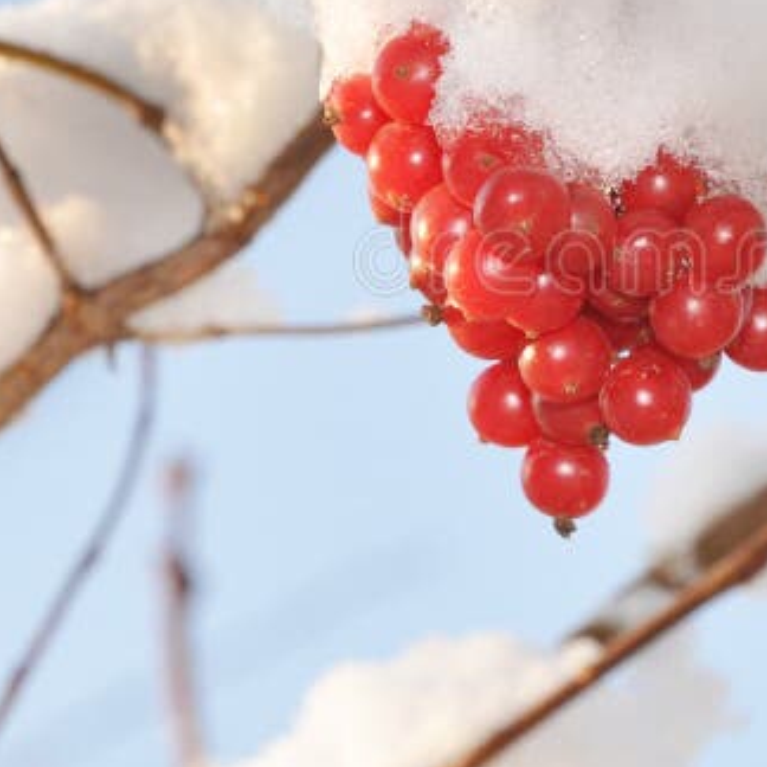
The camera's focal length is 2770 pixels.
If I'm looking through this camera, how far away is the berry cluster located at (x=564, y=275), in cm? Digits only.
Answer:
26.8
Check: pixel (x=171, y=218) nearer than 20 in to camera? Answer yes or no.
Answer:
yes
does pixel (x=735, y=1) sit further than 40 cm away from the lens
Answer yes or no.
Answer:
no
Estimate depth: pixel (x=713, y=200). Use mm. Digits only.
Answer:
266
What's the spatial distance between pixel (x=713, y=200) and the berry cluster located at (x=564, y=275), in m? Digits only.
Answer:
0.016
